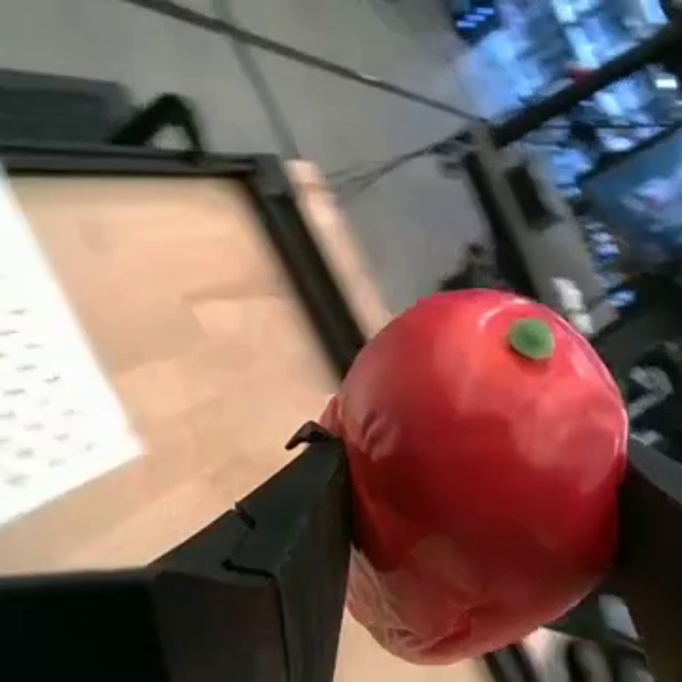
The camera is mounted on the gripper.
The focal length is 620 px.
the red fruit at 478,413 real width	4.1 centimeters.
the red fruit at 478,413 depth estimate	8.2 centimeters.
